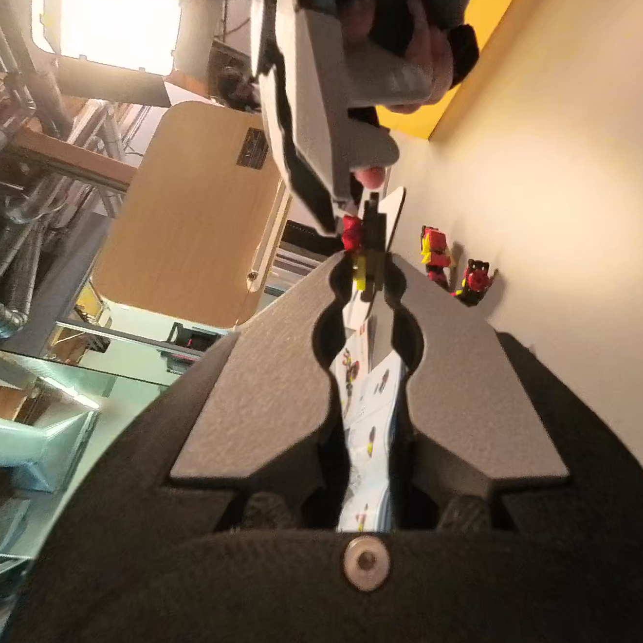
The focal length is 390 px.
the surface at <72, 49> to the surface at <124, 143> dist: 476.8 centimetres
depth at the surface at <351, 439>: 42.9 centimetres
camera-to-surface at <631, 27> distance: 20.4 centimetres
